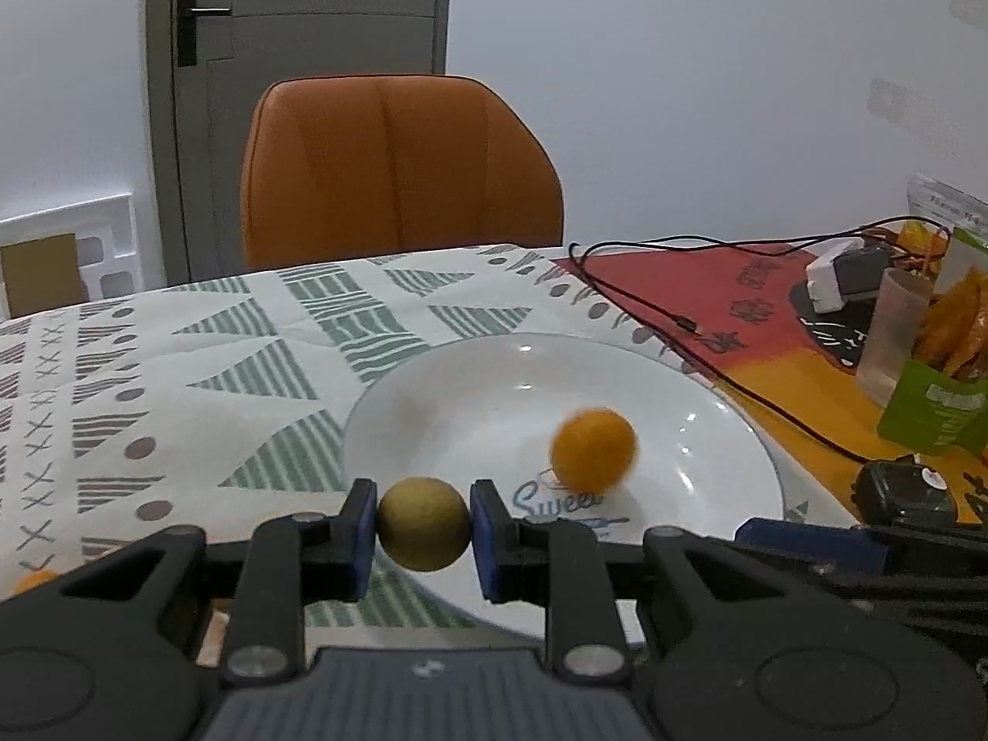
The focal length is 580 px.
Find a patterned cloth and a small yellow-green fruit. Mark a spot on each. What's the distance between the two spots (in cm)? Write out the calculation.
Patterned cloth: pixel (70, 398), depth ≈ 31.2 cm
Small yellow-green fruit: pixel (422, 522), depth ≈ 12.8 cm
Difference in the image plane ≈ 22.4 cm
Depth difference = 31.2 - 12.8 = 18.4 cm
Distance = √(difference in the image plane² + depth difference²) = √(22.4² + 18.4²) = 29.0 cm
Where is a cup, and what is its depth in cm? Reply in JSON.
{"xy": [893, 336], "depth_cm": 34.5}
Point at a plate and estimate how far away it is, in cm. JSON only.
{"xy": [725, 430], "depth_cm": 27.5}
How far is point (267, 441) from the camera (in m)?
0.294
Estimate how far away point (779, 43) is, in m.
0.673
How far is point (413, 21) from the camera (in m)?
1.538
